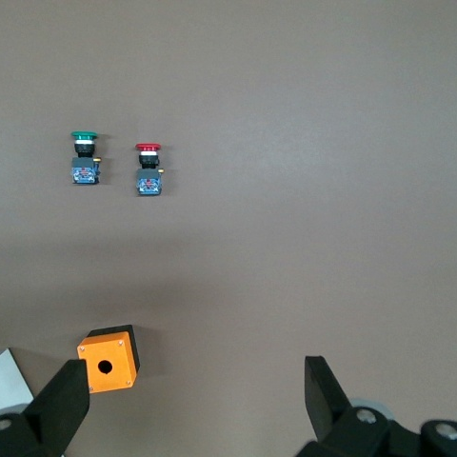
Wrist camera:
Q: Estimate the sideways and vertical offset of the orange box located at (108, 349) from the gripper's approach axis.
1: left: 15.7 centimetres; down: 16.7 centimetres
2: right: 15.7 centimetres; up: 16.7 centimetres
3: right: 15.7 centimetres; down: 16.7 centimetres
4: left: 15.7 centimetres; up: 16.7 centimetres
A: 1: left: 15.7 centimetres; down: 16.7 centimetres
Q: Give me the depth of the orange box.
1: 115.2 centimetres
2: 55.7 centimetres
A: 2: 55.7 centimetres
